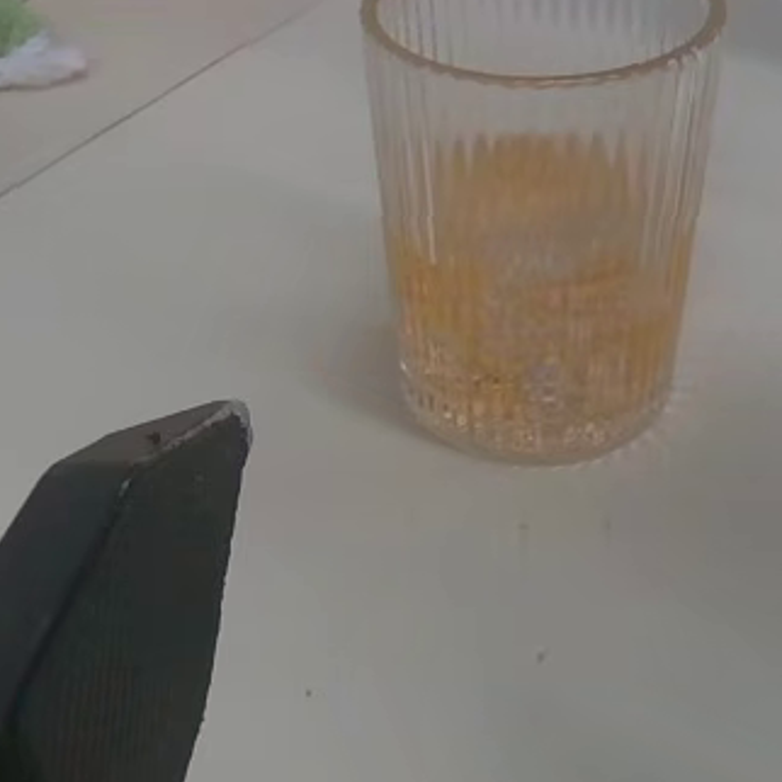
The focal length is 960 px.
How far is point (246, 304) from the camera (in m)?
0.253
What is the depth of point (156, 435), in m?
0.086
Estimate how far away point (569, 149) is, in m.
0.167
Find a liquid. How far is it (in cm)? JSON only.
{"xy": [540, 282], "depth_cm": 18.7}
